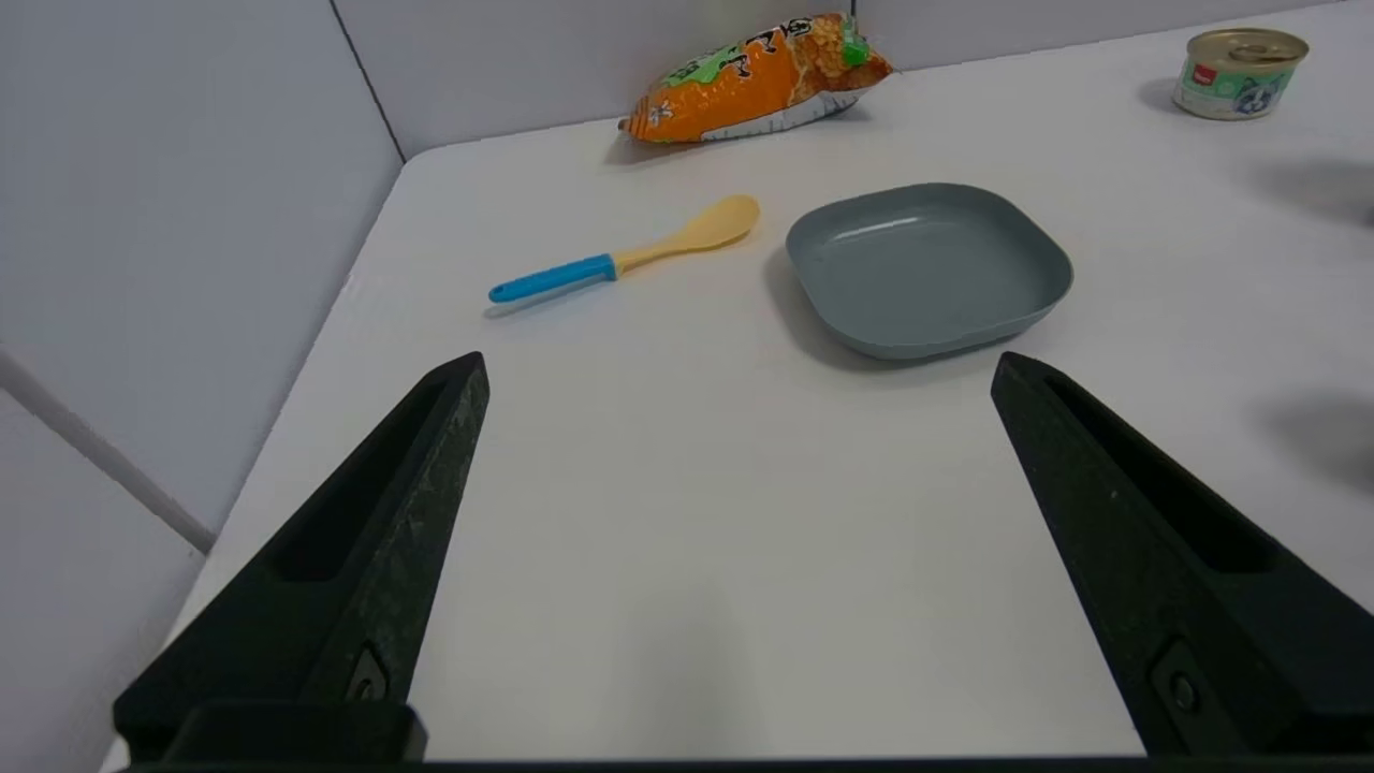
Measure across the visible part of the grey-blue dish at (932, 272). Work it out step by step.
True size ≈ 13.1 cm
Edges: (808, 295), (1052, 241)
Apparent size = √((1052 − 808)² + (295 − 241)²) = 250 px
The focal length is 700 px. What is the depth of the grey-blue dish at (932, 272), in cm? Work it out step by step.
Distance = focal length × true size ÷ apparent size = 700 × 13.1 ÷ 250 = 36.7 cm
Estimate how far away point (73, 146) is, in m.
0.29
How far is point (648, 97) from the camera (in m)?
0.54
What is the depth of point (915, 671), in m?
0.24
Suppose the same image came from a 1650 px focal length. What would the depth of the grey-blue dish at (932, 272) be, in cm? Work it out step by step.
Distance = focal length × true size ÷ apparent size = 1650 × 13.1 ÷ 250 = 86.5 cm
